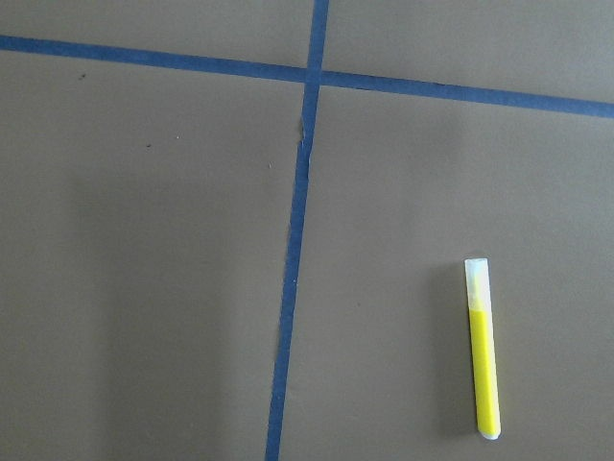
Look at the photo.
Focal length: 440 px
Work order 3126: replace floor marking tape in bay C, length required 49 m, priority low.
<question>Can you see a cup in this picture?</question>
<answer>No, there isn't one.</answer>
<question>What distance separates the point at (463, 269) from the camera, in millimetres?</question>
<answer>324 mm</answer>
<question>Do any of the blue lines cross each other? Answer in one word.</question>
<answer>Yes</answer>
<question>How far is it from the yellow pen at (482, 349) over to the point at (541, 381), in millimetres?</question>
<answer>59 mm</answer>
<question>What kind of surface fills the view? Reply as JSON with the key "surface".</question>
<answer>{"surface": "a flat, greyish-brown surface"}</answer>
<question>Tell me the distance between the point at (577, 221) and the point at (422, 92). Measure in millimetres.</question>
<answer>147 mm</answer>
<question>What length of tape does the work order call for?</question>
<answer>The work order calls for 49 m of tape.</answer>
